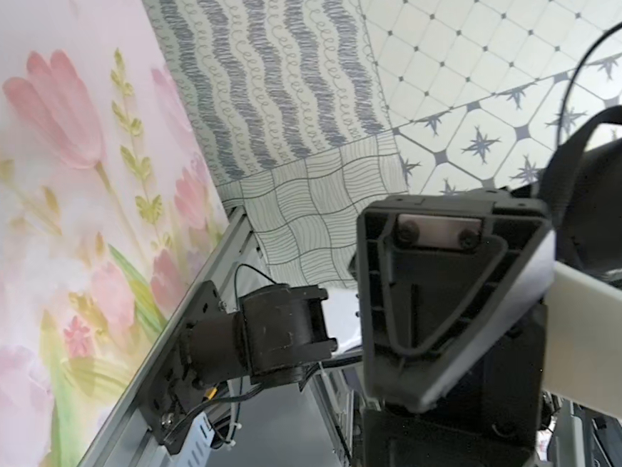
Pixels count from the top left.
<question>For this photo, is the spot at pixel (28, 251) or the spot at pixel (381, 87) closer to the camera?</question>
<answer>the spot at pixel (28, 251)</answer>
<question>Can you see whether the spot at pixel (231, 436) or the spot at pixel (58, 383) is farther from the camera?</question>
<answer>the spot at pixel (231, 436)</answer>
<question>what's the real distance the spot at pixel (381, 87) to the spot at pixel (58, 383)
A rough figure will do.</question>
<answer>approximately 55 centimetres</answer>
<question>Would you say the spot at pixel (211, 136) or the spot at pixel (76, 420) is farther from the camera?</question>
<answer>the spot at pixel (211, 136)</answer>
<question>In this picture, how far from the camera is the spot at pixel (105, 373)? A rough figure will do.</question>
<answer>approximately 39 centimetres</answer>
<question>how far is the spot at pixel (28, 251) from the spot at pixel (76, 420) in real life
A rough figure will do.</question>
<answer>approximately 12 centimetres</answer>
